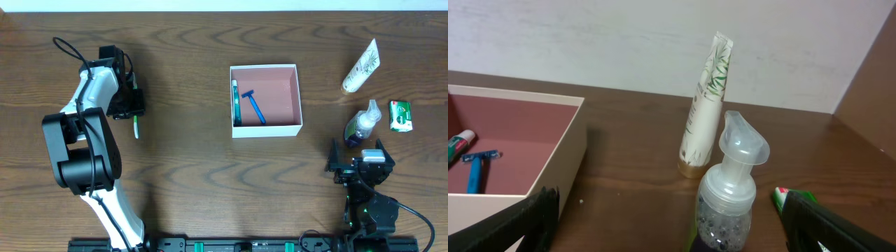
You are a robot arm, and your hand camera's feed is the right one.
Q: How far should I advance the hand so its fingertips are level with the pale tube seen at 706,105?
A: 7.9 in
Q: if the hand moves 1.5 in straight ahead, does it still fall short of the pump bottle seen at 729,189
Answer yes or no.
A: Yes
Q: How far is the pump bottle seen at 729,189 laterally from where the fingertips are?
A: Right 1.7 in
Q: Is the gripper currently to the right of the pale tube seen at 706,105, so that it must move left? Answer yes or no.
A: No
